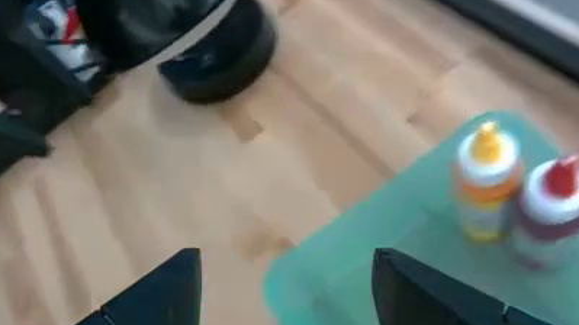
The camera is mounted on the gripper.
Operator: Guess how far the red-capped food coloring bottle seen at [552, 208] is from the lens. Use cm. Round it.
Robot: About 22 centimetres.
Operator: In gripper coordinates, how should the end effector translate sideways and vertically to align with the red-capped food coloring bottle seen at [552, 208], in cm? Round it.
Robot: Move the gripper 13 centimetres right and 3 centimetres down.
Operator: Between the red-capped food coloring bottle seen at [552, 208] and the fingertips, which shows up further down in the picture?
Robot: In the picture, the fingertips appear further down.
